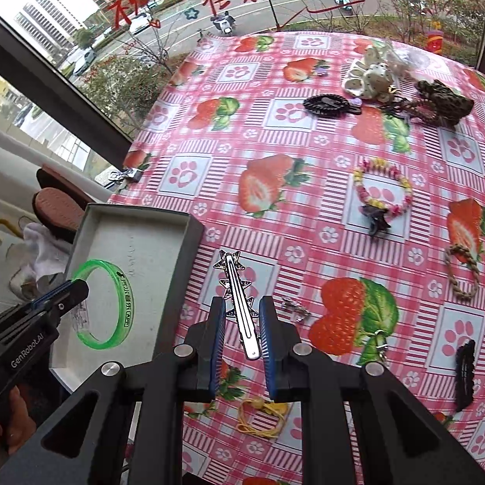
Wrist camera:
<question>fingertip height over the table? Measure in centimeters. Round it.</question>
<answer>roughly 11 centimetres</answer>
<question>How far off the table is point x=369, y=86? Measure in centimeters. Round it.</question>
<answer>roughly 2 centimetres</answer>
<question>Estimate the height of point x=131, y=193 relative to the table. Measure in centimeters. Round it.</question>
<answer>roughly 0 centimetres</answer>
